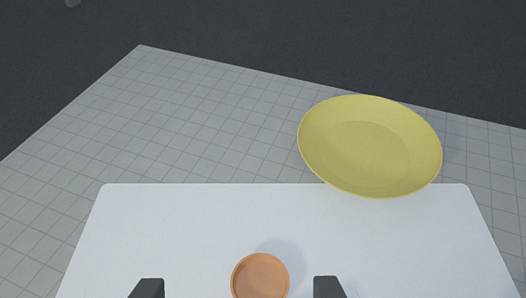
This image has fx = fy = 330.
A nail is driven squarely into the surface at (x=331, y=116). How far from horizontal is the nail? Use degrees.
60
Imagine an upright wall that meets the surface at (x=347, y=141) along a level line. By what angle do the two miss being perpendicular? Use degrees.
0
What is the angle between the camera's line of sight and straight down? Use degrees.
41
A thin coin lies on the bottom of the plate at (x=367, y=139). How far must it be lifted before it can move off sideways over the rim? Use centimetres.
3
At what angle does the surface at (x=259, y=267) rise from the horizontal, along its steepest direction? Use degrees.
0
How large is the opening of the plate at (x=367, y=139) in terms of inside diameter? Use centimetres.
24
